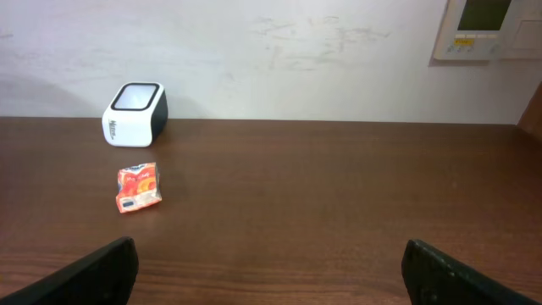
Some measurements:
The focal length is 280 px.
Measured from the camera, the orange Kleenex pack is 35.0 cm away.
For the orange Kleenex pack, the width is 4.9 cm.
